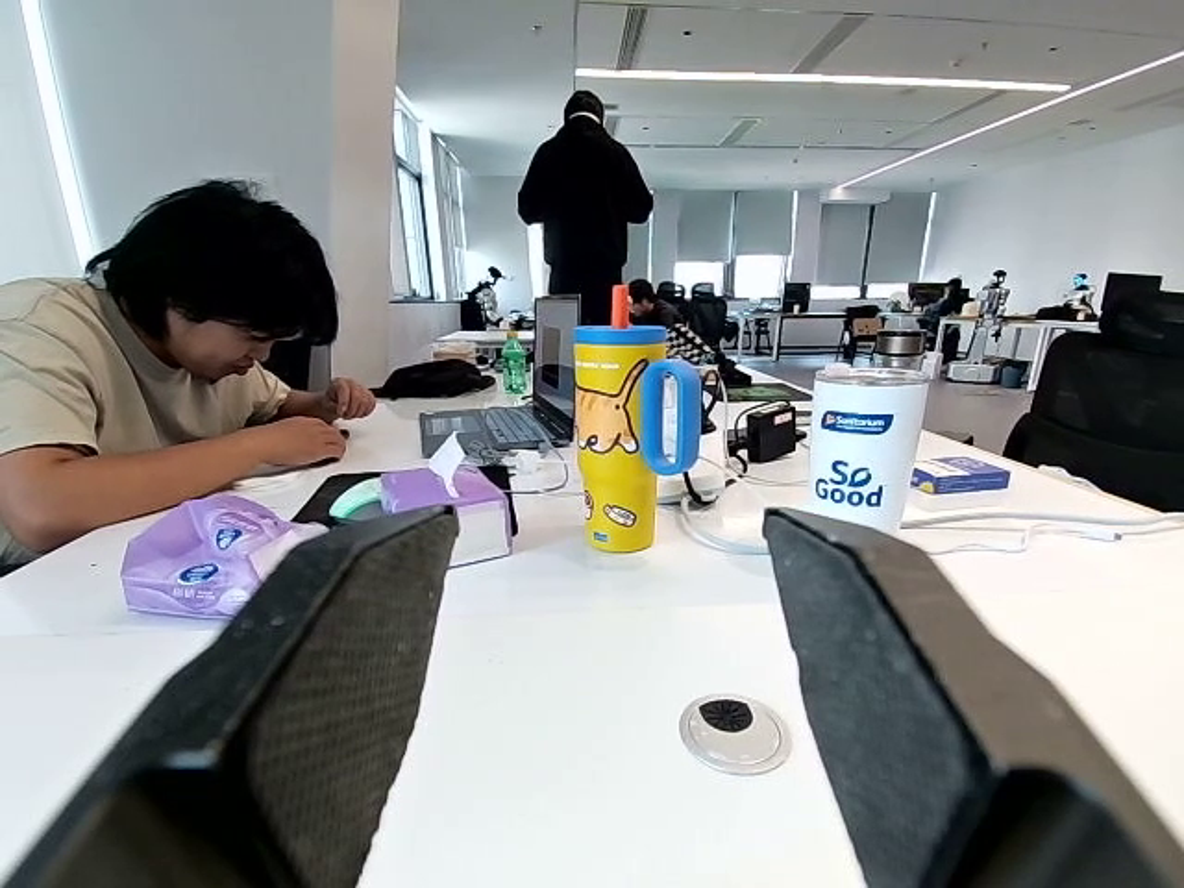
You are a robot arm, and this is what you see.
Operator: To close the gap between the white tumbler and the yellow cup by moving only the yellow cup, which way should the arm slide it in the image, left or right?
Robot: right
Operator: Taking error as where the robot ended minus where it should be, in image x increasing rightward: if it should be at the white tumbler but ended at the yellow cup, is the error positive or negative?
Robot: negative
